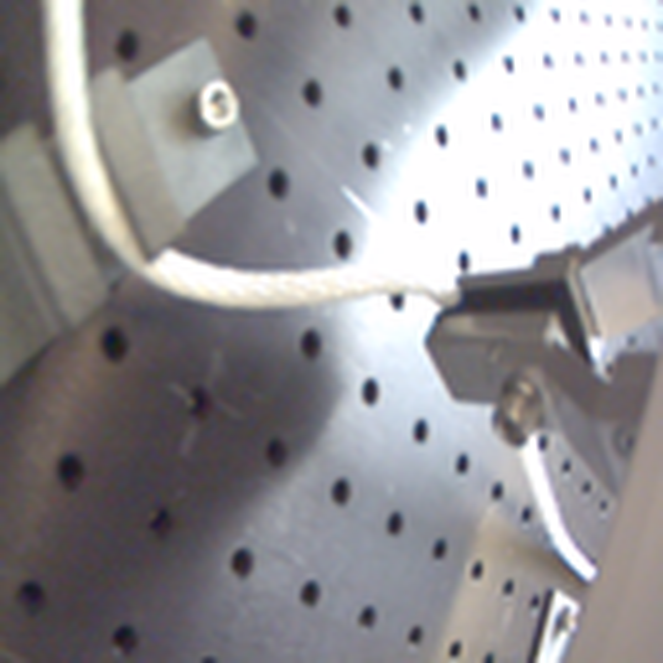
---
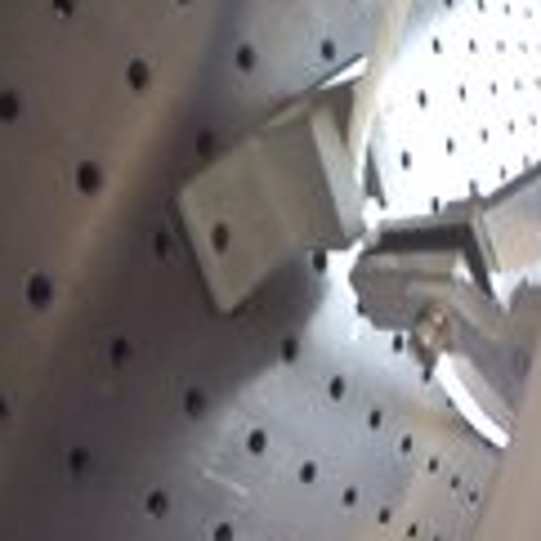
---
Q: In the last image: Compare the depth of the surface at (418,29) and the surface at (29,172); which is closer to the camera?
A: the surface at (29,172)
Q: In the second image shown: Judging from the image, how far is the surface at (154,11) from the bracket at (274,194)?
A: approx. 5.4 centimeters
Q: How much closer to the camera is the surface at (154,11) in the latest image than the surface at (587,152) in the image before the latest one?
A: 13.9 centimeters
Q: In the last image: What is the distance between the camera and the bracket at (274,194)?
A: approx. 14.1 centimeters
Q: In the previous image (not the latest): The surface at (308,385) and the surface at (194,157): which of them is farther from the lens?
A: the surface at (308,385)
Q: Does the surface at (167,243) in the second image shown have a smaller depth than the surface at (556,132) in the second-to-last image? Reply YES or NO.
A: YES
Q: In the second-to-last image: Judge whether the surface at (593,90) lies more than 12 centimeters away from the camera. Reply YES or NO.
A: YES
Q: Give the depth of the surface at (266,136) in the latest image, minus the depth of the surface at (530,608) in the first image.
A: -9.7 centimeters
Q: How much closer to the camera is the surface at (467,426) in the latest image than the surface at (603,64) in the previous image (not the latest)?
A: 5.4 centimeters
